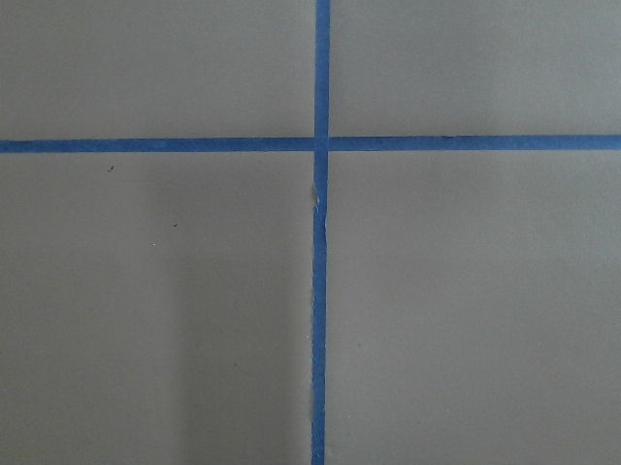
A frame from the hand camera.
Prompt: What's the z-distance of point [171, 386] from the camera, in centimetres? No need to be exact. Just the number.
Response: 35

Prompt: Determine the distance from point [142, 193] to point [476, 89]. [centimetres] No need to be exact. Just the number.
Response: 25

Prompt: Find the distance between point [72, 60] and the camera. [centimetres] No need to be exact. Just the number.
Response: 33

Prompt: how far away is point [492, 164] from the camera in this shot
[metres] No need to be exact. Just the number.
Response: 0.31

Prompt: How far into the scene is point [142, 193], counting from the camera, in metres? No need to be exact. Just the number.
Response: 0.34

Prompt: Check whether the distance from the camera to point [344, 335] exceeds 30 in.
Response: No.

